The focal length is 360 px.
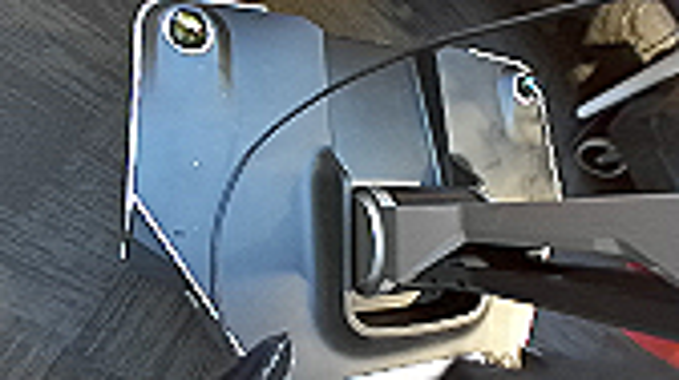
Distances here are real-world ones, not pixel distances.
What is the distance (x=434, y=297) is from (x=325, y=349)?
192mm

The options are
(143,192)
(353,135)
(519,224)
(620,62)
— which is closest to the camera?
(519,224)

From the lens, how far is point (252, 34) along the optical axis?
45.8cm

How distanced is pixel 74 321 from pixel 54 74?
1.342ft

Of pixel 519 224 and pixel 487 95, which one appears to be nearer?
pixel 519 224

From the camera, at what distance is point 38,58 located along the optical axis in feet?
1.942

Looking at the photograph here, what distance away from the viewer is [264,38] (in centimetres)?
46.3

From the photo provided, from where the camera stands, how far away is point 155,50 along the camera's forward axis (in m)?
0.403

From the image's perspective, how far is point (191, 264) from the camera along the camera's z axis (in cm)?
37.8

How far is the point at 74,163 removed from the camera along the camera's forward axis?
60.1 centimetres

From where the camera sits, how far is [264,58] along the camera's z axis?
45.8 cm

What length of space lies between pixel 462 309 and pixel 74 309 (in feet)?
1.986

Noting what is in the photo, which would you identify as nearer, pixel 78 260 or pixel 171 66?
pixel 171 66

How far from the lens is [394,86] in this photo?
1.896 ft

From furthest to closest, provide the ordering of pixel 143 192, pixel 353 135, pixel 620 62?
pixel 620 62
pixel 353 135
pixel 143 192

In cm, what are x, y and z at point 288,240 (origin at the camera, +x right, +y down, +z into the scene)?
(-5.3, 4.7, 42.2)

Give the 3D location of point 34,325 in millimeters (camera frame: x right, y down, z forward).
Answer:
(-473, 197, 566)

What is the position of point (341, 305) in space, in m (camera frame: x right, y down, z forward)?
(0.008, 0.121, 0.417)

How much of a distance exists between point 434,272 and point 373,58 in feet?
1.258

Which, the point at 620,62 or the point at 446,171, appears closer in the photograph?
the point at 446,171

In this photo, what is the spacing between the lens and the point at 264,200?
0.422 meters

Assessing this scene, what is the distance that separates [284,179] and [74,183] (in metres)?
0.406

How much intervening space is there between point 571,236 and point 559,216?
14mm
